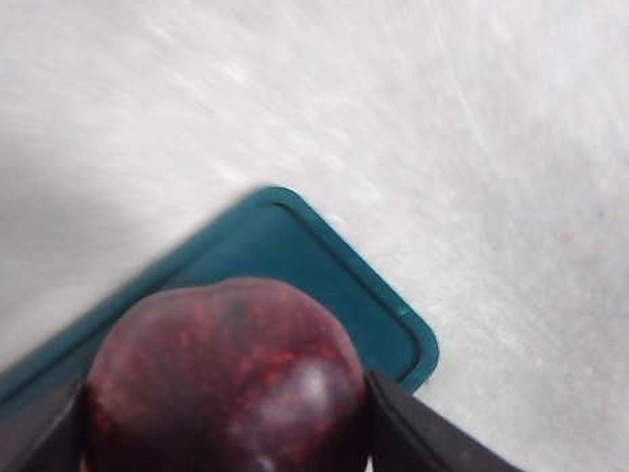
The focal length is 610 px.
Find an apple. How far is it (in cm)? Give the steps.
Location: (227, 391)
Edge pixels: (88, 422), (368, 422)
Size in the image = 368 − 88 = 280 px
Real size ≈ 5.1 cm
Distance = focal length × real size / size in the image = 610 × 5.1 / 280 = 11.1 cm
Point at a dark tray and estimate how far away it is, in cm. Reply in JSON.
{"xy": [273, 236], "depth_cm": 41.0}
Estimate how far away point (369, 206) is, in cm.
43.1
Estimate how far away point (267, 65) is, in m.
0.471
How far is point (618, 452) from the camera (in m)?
0.382
